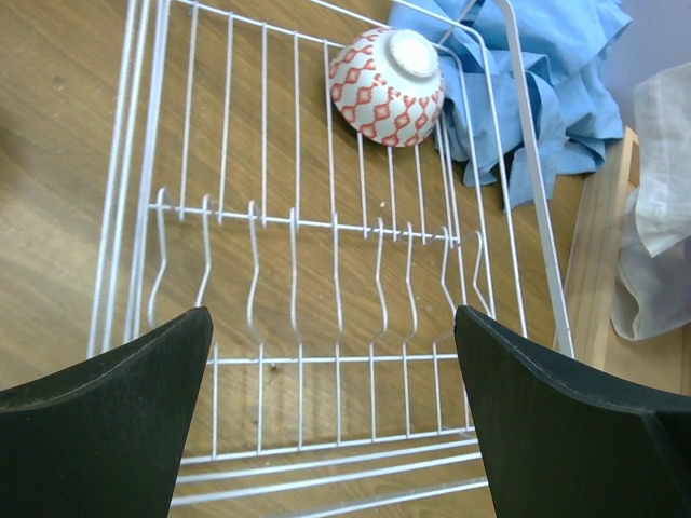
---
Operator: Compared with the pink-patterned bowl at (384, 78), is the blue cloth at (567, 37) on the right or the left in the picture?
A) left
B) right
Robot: B)
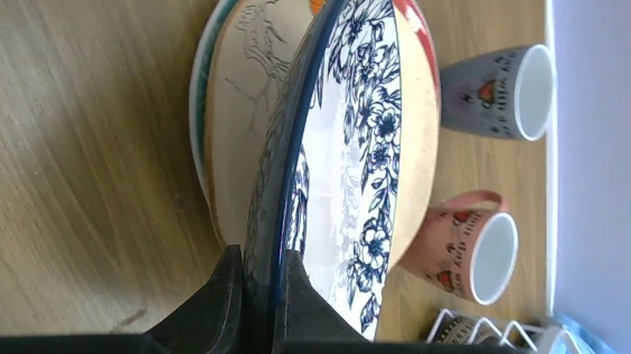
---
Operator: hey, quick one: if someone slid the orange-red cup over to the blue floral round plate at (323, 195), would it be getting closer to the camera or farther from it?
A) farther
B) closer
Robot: B)
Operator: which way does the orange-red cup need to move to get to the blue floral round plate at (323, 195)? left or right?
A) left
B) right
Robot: A)
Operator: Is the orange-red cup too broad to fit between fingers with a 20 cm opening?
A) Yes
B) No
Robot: B)
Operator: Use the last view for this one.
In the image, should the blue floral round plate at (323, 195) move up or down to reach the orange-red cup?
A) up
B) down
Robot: B)
